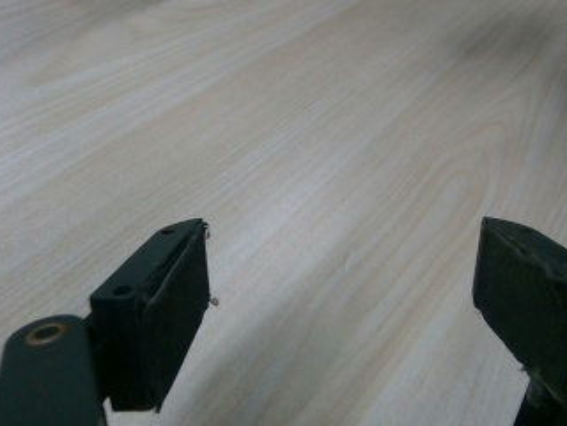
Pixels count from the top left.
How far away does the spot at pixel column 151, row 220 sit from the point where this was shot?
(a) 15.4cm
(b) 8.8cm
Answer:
a
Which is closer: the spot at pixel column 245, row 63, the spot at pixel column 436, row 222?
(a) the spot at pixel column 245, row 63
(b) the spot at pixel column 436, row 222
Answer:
b
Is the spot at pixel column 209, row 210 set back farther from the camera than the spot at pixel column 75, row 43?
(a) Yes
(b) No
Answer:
b
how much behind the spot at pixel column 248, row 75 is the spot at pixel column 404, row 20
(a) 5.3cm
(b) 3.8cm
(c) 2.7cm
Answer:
a
